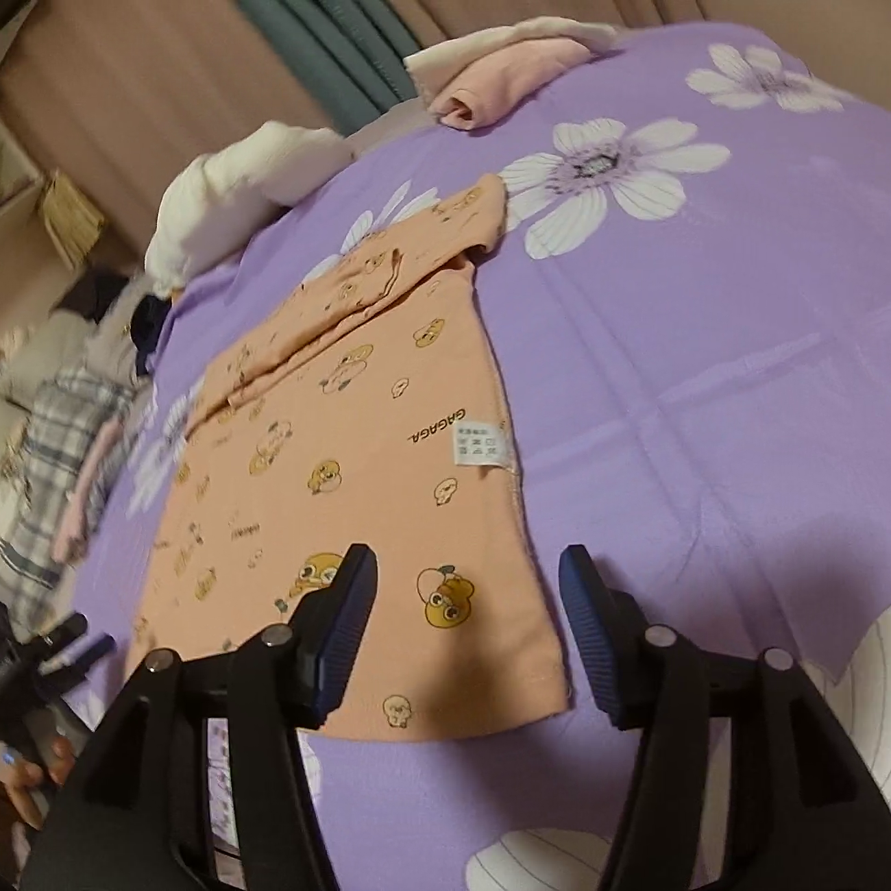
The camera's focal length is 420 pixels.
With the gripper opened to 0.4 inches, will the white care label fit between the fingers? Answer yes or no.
No.
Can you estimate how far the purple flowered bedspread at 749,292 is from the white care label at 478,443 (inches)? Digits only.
5.7
